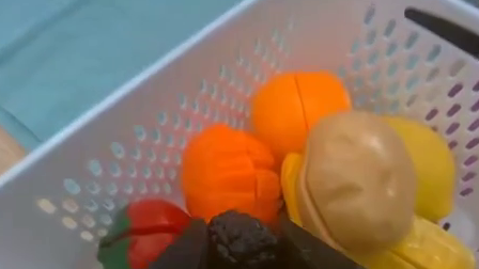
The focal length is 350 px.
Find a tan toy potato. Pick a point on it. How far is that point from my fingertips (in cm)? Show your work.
Where the fingertips would meet: pixel (249, 237), depth ~ 10.9 cm
Tan toy potato: pixel (358, 180), depth ~ 11.8 cm
Ahead = object depth - fingertip depth = 11.8 - 10.9 = 0.9 cm
Right of the fingertips ~ 3.8 cm
Down from the fingertips ~ -1.8 cm
Distance = sqrt(ahead**2 + right**2 + down**2) = sqrt(0.9**2 + 3.8**2 + (-1.8)**2) = 4.3 cm
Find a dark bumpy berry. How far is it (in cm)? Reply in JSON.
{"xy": [246, 264], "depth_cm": 9.8}
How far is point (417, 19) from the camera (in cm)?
14.9
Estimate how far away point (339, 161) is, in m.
0.12
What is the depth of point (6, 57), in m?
0.24
